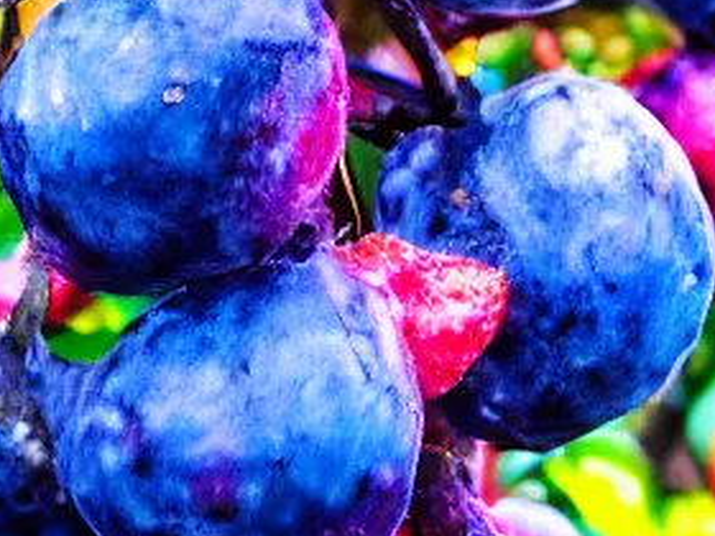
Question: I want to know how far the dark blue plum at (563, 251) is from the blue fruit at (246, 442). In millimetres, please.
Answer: They're about 61 mm apart.

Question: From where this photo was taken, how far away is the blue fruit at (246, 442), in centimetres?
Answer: I'd estimate 35.2 cm.

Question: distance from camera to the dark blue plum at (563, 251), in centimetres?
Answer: 39.2 cm from the camera.

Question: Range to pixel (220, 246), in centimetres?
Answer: It's roughly 35.4 cm from the lens.

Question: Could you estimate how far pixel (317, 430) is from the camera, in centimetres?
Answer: The camera is 35.3 cm from pixel (317, 430).

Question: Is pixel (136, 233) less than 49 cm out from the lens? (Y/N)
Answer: Y

